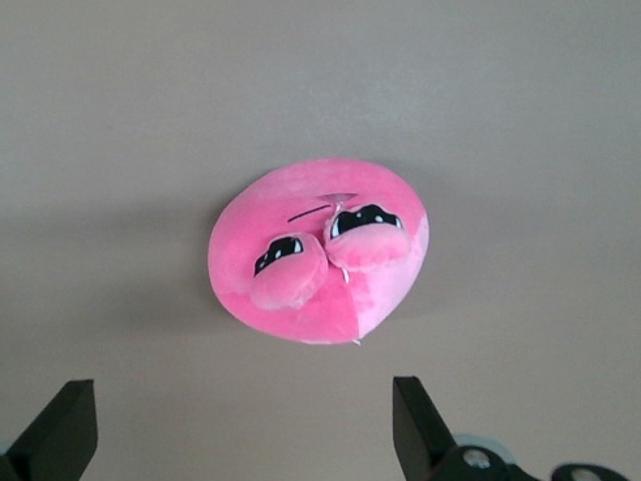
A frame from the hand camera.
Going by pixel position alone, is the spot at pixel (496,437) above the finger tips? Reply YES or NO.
NO
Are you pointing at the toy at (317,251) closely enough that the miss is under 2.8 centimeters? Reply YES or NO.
NO
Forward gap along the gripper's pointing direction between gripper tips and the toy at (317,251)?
approximately 177 millimeters
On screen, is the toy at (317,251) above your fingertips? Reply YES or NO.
YES
